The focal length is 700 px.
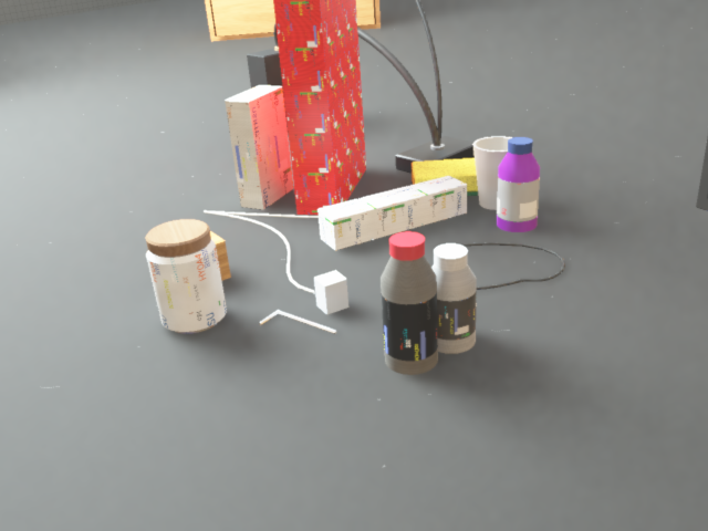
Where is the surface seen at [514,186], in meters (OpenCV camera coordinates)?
(0.198, -0.097, 0.855)

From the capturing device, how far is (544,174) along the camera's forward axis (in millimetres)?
1061

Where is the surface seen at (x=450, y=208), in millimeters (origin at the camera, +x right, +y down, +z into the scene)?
(129, -76, 930)

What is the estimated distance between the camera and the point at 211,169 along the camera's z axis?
1182mm

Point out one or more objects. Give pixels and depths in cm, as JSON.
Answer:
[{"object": "bottle", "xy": [455, 299], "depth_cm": 62.7}, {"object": "hex key", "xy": [297, 319], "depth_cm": 72.5}, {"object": "box", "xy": [260, 146], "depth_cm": 97.4}]

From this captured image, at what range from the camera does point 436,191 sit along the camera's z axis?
90.9 centimetres

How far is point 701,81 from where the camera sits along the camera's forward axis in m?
1.511

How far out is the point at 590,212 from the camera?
921 millimetres

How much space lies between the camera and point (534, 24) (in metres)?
2.325

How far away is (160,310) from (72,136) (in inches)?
33.76

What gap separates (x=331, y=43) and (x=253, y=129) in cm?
15.7

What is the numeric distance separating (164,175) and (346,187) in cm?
34.7

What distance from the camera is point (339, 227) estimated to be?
2.816 feet

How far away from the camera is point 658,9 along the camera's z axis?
2470 mm

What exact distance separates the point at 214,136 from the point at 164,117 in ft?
0.712
